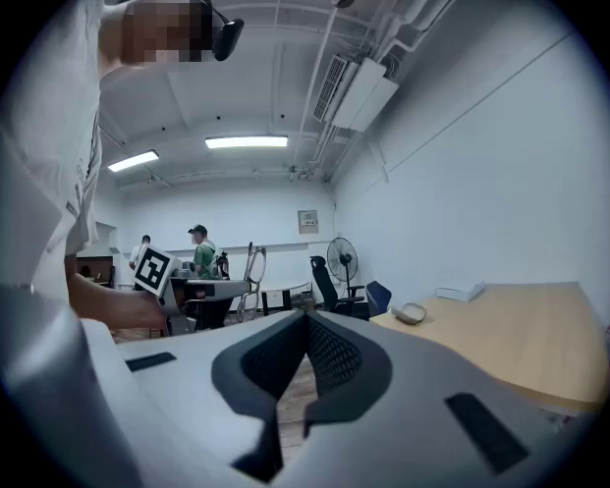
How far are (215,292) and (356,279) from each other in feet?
9.231

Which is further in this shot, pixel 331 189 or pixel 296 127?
pixel 331 189

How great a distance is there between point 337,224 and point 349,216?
0.549 meters

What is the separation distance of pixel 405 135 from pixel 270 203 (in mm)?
2744

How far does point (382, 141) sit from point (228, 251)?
339.1 cm

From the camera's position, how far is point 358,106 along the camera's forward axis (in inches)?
51.51

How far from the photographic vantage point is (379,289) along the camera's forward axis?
138.3cm

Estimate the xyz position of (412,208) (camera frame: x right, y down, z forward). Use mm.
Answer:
(1177, -383, 1390)

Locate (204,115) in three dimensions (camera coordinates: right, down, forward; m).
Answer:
(-1.576, -1.978, 1.591)

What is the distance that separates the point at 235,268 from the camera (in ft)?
9.755

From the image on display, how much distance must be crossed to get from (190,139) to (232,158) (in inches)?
35.98

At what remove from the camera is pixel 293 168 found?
8.606ft

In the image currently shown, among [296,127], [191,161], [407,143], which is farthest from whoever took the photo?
[191,161]

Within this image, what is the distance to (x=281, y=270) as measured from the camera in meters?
3.132

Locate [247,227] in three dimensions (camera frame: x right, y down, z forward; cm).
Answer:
(-124.8, -35.5, 307.2)

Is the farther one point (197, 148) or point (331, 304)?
point (197, 148)

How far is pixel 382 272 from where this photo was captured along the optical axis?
1978 mm

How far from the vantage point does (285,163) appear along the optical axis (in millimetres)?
2975

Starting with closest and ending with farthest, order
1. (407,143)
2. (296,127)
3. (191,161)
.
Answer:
(407,143) → (296,127) → (191,161)

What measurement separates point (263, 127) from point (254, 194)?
4.781 feet

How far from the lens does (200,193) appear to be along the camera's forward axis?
9.605 feet

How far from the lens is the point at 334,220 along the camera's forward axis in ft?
11.187
